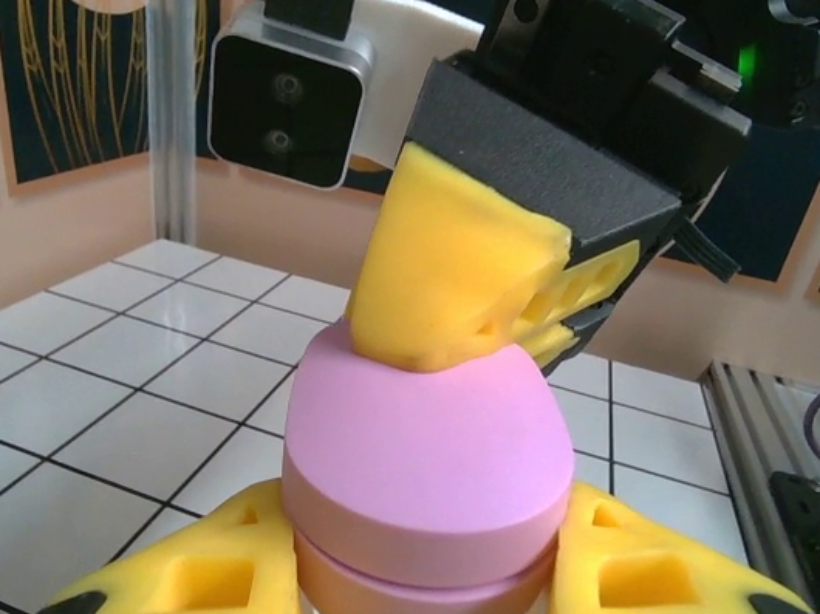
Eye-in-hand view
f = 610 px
### How wide is the round pink plastic charging case seen at column 427, row 480, for grasping purposes? Answer in a sentence.
To grasp the round pink plastic charging case seen at column 427, row 480, the gripper must open about 1.4 in.

### Estimate depth: the round pink plastic charging case seen at column 427, row 480. Answer in a sentence.
The distance between the lens and the round pink plastic charging case seen at column 427, row 480 is 2.8 in.

